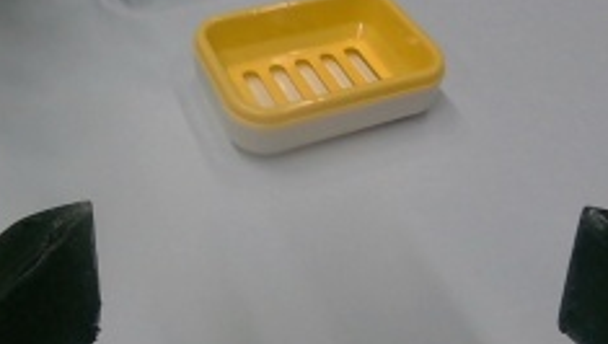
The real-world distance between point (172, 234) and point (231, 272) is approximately 4 cm.
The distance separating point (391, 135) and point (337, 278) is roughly 10 cm.
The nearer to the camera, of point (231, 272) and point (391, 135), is point (231, 272).
